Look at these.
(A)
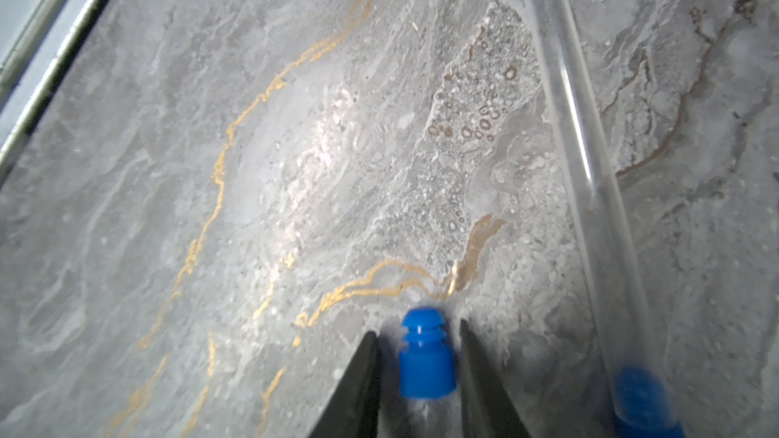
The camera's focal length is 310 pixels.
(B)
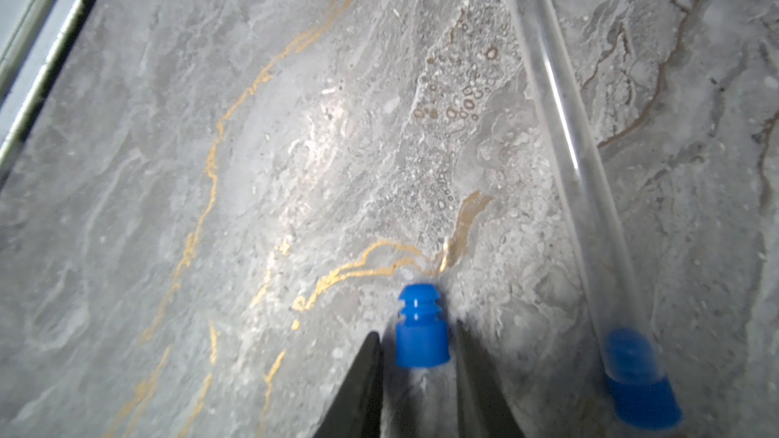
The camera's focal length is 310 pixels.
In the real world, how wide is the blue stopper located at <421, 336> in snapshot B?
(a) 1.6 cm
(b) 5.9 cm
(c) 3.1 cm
(a)

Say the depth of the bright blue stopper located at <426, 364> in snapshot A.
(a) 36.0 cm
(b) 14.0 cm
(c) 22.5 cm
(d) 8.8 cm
(d)

